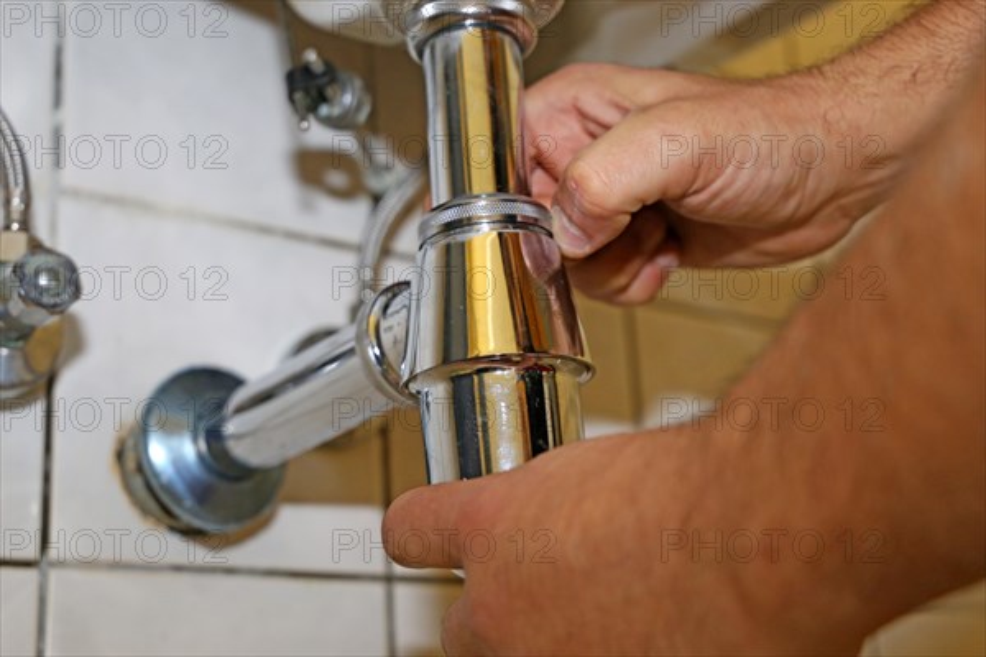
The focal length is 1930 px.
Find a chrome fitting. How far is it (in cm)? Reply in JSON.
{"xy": [495, 340], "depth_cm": 72.6}
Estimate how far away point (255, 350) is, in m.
0.92
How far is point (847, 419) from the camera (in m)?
0.60
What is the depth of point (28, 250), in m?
0.79
